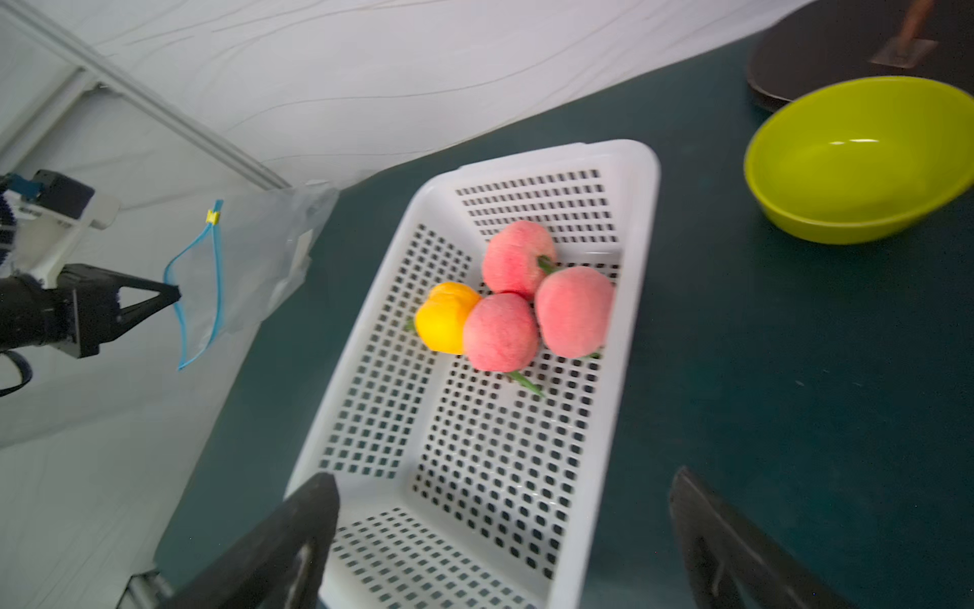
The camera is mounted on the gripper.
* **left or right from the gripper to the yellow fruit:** Left.
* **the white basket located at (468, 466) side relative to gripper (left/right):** Left.
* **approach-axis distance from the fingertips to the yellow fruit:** 23.3 centimeters.
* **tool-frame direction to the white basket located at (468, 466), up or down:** Down.
